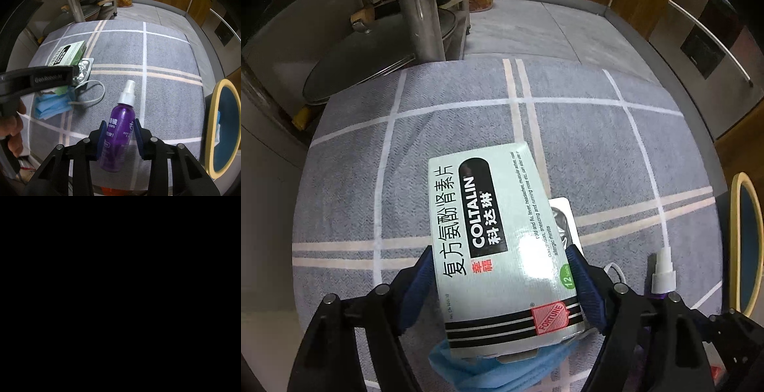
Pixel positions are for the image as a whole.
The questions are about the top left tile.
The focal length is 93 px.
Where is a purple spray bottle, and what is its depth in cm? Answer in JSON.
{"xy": [119, 135], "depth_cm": 10.1}
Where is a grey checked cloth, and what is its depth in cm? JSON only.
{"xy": [165, 52], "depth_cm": 16.3}
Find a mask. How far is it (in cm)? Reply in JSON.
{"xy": [51, 107], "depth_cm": 11.5}
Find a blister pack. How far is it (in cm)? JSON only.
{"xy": [84, 67], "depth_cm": 15.6}
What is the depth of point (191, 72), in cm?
14.8
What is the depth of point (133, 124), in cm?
11.7
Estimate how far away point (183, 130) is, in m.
0.123
